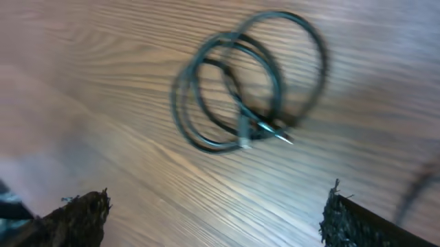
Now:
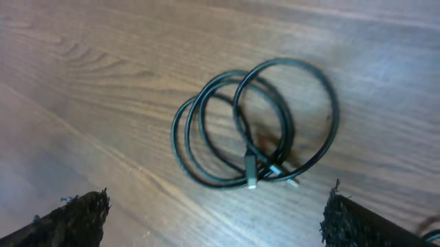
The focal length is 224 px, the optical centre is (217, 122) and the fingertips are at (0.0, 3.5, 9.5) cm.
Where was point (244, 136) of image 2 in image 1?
[234, 97]
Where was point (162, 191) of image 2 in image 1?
[169, 160]
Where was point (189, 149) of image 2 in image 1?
[186, 117]
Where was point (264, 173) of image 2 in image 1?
[257, 132]
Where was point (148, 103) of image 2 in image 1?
[148, 76]
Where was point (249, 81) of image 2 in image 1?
[238, 42]
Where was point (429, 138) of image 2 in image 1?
[428, 79]
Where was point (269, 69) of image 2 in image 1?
[256, 26]
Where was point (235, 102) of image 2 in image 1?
[222, 64]
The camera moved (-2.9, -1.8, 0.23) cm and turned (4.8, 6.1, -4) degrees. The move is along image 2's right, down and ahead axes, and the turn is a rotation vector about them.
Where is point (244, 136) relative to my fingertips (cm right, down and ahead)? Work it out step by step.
Same point in image 1: (234, 97)
Lens distortion: small
Without the rotation = (234, 97) rotated by (-4.8, -6.1, 4) degrees = (211, 116)
Parallax in x = 211 - 244 = -33 px
Pixels from centre = 211 - 217 = -6 px
Depth = (focal length * move right - pixels from centre * move ahead) / parallax = (224 * (-2.9) - (-6) * 0.23) / (-33) = (-649.6 - (-1.38)) / (-33) = -648.22 / (-33) = 19.6 cm
Right of the camera = (x - centre x) * depth / focal length = (244 - 217) * 19.6 / 224 = 2.4 cm
Down from the camera = (y - centre y) * depth / focal length = (136 - 122) * 19.6 / 224 = 1.2 cm
From the fingertips = (right, down, depth) - fingertips = (2.4, 1.2, 19.6) - (0.0, 3.5, 9.5) = (2.4, -2.3, 10.1) cm
Between the fingers? no
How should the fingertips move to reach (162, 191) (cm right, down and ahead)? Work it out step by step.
Same point in image 1: (169, 160)
Lens distortion: small
Without the rotation = (169, 160) rotated by (-4.8, -6.1, 4) degrees = (139, 177)
Parallax in x = 139 - 162 = -23 px
Pixels from centre = 139 - 217 = -78 px
Depth = (focal length * move right - pixels from centre * move ahead) / parallax = (224 * (-2.9) - (-78) * 0.23) / (-23) = (-649.6 - (-17.94)) / (-23) = -631.66 / (-23) = 27.5 cm
Right of the camera = (x - centre x) * depth / focal length = (162 - 217) * 27.5 / 224 = -6.8 cm
Down from the camera = (y - centre y) * depth / focal length = (191 - 122) * 27.5 / 224 = 8.5 cm
From the fingertips = (right, down, depth) - fingertips = (-6.8, 8.5, 27.5) - (0.0, 3.5, 9.5) = (-6.8, 5.0, 18.0) cm
Between the fingers? no
